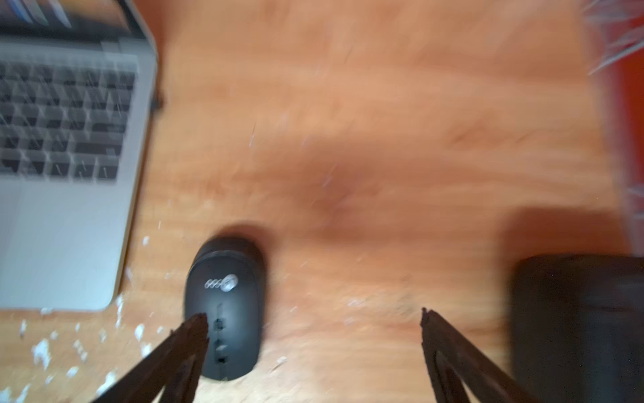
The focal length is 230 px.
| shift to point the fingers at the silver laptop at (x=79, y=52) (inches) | left 9.2 / up 4.2 |
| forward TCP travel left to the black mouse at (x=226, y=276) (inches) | 2.3 |
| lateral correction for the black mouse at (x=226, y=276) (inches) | left 2.6 |
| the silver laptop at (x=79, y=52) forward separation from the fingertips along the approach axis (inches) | 7.5 |
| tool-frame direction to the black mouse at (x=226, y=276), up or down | down |
